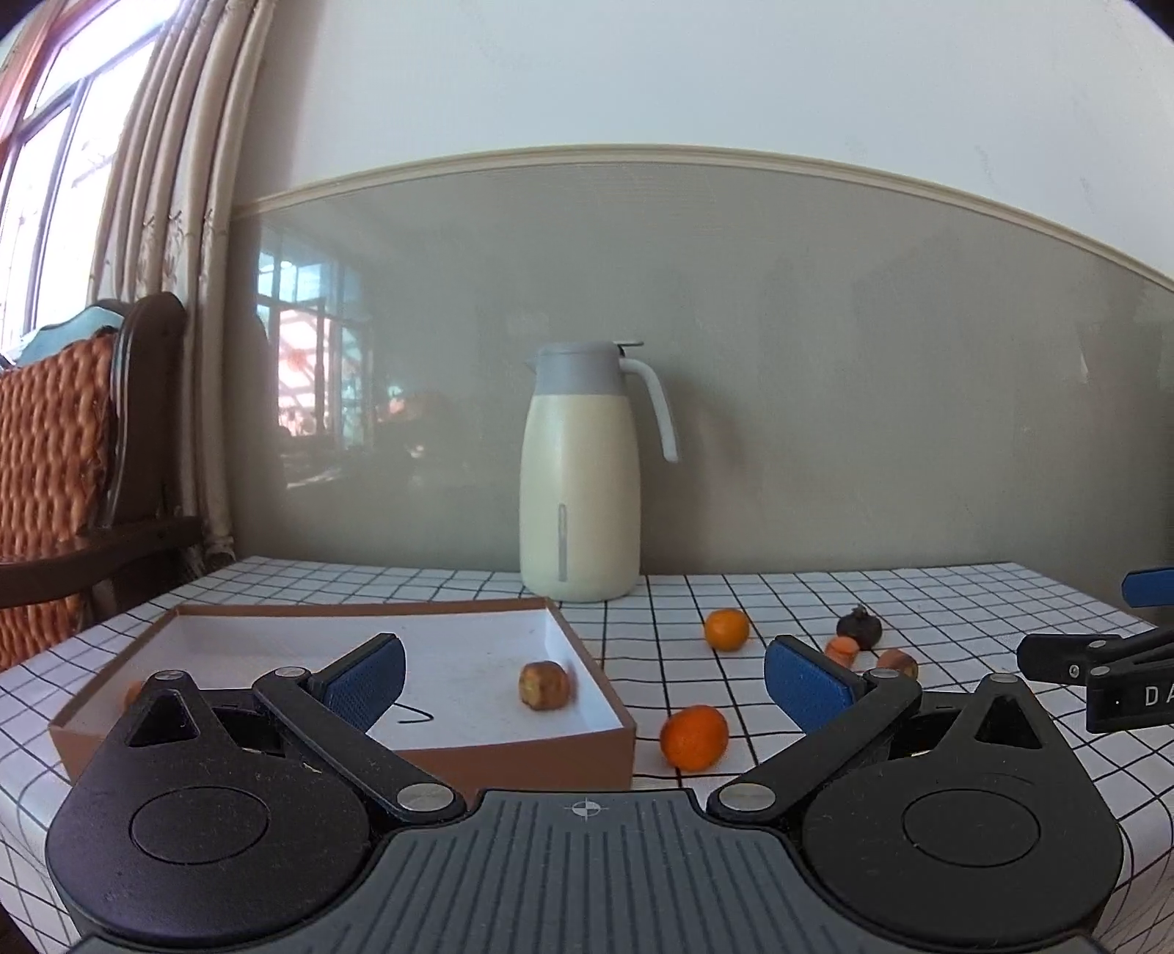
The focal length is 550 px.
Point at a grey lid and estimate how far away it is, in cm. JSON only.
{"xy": [577, 365], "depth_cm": 55.1}
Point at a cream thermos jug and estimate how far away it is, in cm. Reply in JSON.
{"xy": [580, 465], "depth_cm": 55.6}
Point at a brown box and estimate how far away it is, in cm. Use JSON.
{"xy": [458, 720], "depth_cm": 33.5}
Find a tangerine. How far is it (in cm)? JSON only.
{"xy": [695, 737], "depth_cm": 27.7}
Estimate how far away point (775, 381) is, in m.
0.668
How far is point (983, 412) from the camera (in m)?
0.650
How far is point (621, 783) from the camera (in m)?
0.259
